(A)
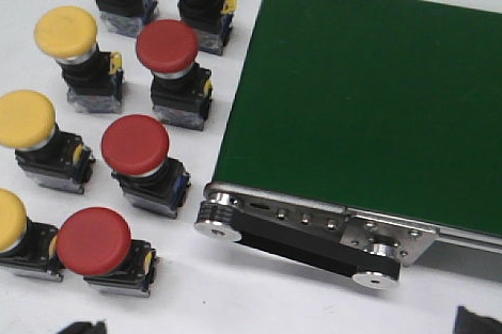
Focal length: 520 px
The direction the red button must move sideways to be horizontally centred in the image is right.
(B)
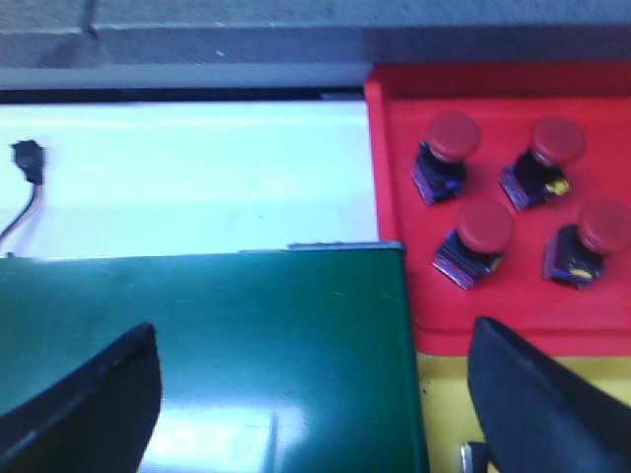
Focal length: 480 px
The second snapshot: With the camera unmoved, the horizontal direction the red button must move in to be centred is left.
